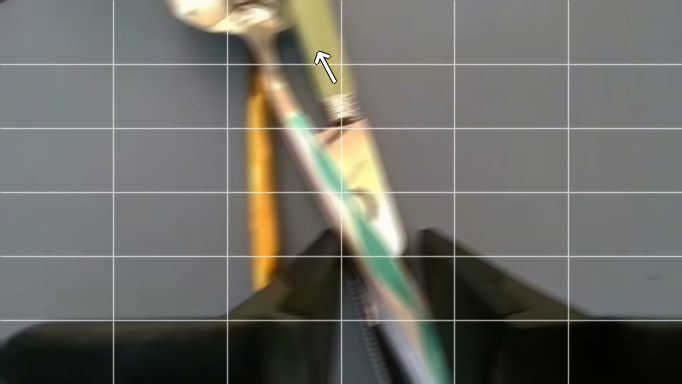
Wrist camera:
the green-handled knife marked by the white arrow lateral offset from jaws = left: 1.8 cm
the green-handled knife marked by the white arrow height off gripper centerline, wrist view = up: 5.8 cm
